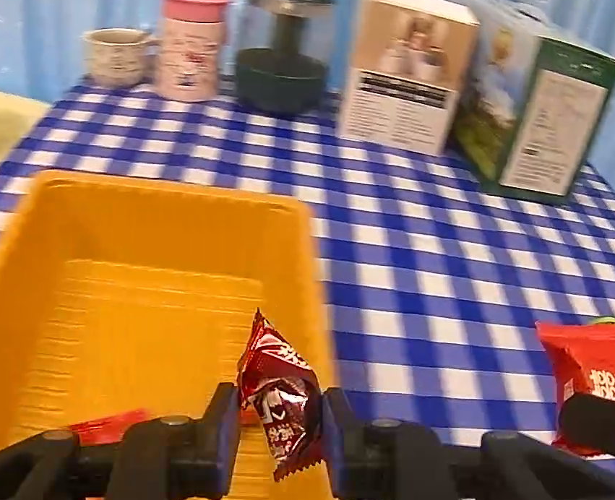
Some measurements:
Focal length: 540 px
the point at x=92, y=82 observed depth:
679 mm.
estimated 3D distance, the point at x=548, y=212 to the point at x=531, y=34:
223 mm.
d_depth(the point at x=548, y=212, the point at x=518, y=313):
164 mm.
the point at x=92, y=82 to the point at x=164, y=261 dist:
401 mm.
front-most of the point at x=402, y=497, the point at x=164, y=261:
The point at x=402, y=497.
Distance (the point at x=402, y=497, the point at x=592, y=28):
982 mm.
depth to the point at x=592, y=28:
804 mm.
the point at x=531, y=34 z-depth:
526 mm.
